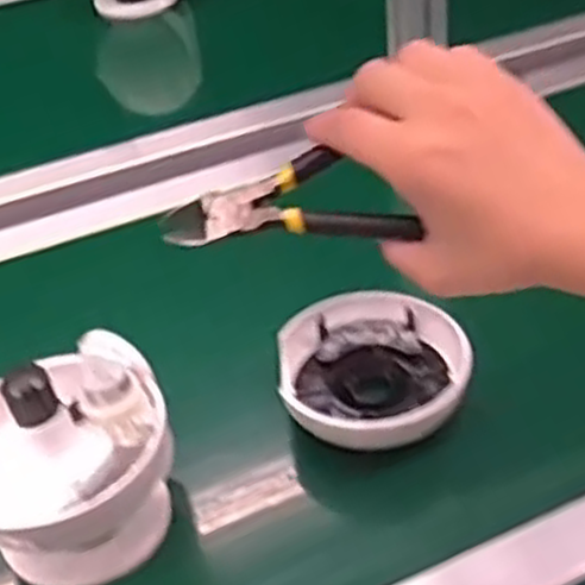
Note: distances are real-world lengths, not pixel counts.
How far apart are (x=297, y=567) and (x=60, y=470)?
19.6cm

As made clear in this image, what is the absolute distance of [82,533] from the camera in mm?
497

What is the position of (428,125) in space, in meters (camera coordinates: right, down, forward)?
(0.049, -0.059, 0.329)

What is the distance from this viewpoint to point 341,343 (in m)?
0.59

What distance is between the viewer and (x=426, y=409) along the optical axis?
0.53 metres

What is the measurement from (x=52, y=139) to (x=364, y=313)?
27.29 inches

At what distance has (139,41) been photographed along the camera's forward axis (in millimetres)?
1123

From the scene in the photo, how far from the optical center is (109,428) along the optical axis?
47.7 centimetres

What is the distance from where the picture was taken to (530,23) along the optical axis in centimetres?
170.0

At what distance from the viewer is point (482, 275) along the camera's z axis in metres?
0.34

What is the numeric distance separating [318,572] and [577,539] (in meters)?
0.17

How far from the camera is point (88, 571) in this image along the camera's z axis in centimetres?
49.1

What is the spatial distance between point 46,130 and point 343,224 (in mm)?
868

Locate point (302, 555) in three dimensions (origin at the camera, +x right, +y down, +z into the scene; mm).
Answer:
(7, 172, 587)

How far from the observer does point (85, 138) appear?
1.17m

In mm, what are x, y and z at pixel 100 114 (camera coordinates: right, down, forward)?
(-230, -213, 1157)
